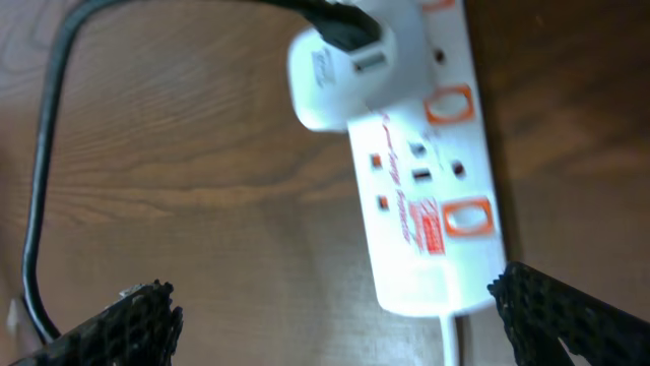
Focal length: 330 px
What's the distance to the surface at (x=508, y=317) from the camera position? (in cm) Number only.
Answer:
8.1
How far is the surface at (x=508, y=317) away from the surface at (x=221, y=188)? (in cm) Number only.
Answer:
22.9
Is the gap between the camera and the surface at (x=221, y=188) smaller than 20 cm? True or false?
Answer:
False
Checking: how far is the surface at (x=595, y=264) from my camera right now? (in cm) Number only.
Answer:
15.1
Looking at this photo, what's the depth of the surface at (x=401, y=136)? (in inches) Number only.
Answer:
6.5
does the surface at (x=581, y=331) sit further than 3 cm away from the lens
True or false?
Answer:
True
